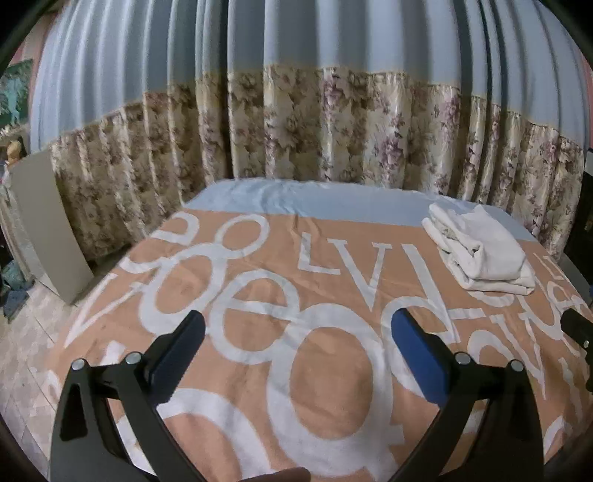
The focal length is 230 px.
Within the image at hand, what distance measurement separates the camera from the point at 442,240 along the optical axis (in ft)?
1.202

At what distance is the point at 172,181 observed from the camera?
0.966 m

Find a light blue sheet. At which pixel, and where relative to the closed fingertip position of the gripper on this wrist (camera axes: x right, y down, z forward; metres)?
[297, 198], offset (0.001, -0.146, 0.436)

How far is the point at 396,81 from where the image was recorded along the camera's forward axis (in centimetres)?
56.8

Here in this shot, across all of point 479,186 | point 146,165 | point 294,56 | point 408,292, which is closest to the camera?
point 408,292

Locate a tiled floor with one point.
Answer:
(26,341)

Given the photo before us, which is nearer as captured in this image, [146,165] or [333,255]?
[333,255]

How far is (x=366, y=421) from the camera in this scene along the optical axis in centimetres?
14.7

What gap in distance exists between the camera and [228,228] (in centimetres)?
43.6

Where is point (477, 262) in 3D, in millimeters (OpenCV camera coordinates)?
(270, 28, 260)

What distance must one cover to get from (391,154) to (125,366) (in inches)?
33.14

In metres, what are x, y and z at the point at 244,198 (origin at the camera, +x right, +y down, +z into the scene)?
(-0.134, -0.114, 0.564)

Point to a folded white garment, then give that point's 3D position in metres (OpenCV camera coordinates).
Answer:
[480,250], at (0.278, 0.011, 0.262)

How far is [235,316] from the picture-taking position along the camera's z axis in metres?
0.255

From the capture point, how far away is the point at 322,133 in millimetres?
794

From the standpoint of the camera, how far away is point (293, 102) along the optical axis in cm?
72.4

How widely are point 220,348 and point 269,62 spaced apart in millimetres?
833

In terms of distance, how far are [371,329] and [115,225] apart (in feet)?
5.536

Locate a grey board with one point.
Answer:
(48, 223)

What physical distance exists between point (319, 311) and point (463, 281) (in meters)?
0.238
